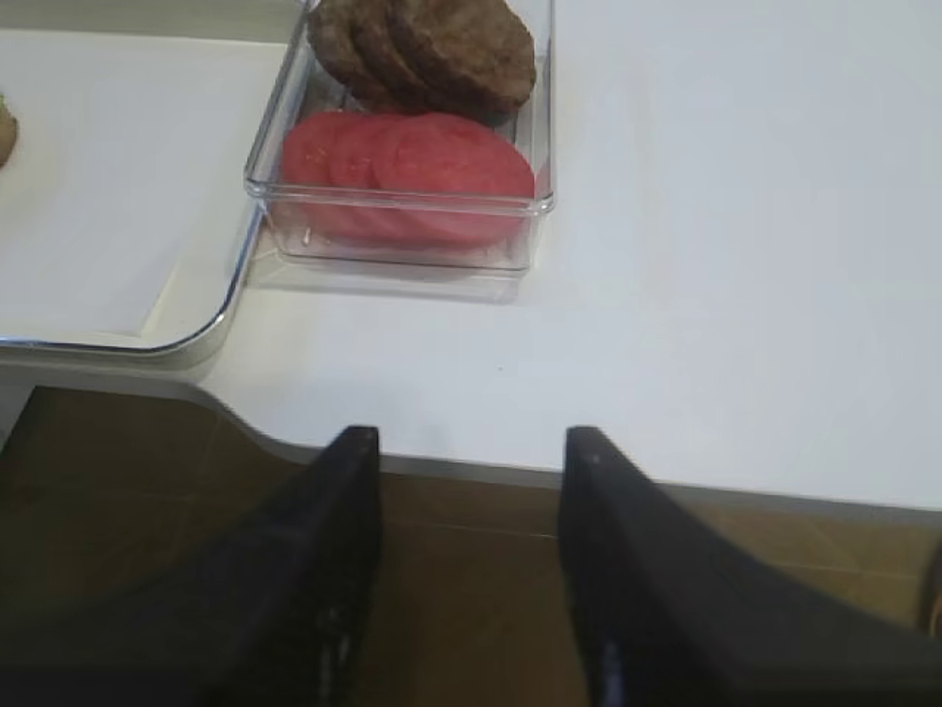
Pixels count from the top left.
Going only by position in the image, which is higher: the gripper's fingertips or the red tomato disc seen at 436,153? the red tomato disc seen at 436,153
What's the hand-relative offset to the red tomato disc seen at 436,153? 1.6 centimeters left, 2.2 centimeters up, 23.7 centimeters forward
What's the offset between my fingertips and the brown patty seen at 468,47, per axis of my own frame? 0.1 centimeters left, 6.7 centimeters up, 27.2 centimeters forward
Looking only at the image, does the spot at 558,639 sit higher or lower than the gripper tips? lower
